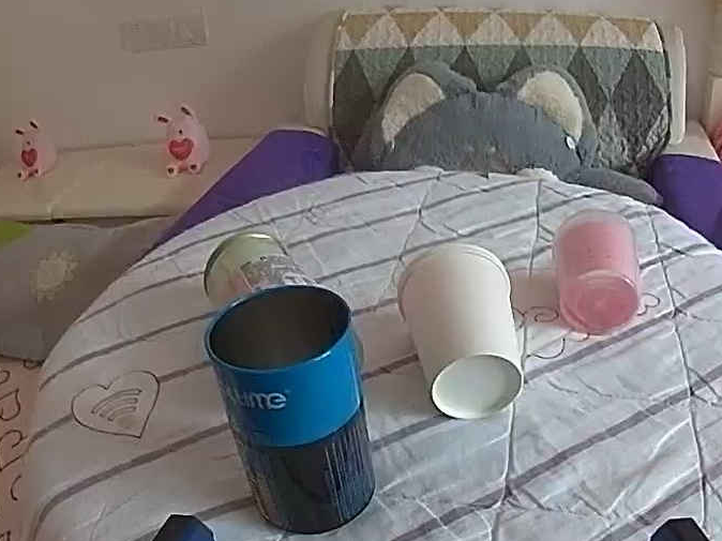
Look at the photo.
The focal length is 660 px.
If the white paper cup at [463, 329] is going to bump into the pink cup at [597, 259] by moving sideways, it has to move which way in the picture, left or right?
right
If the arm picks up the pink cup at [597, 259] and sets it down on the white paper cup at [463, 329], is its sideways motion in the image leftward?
yes
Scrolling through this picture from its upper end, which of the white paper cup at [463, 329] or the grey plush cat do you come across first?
the grey plush cat
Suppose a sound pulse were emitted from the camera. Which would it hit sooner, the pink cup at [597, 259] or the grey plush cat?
the pink cup
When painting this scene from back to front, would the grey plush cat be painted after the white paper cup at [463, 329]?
no
